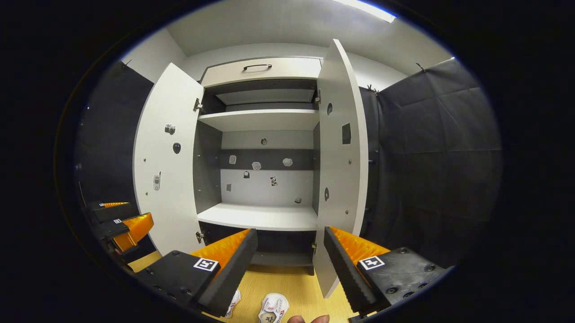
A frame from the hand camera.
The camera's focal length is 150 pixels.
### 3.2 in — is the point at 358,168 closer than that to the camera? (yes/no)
No.

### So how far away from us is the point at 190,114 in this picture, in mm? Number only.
390

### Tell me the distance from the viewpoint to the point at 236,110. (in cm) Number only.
71

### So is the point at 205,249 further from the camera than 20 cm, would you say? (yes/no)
No.

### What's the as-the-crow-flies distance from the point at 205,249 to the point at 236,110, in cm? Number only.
78

